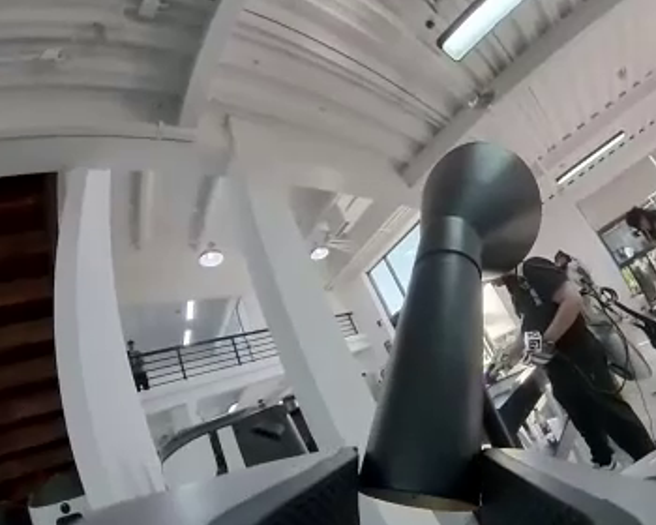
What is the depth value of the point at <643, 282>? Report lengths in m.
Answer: 3.264
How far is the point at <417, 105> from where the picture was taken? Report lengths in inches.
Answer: 79.9
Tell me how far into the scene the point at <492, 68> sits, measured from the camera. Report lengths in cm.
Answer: 180.5
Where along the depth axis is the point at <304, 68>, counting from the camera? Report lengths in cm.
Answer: 159.5
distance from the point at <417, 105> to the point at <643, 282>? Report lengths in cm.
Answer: 561.1
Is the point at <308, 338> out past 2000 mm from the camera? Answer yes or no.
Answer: No
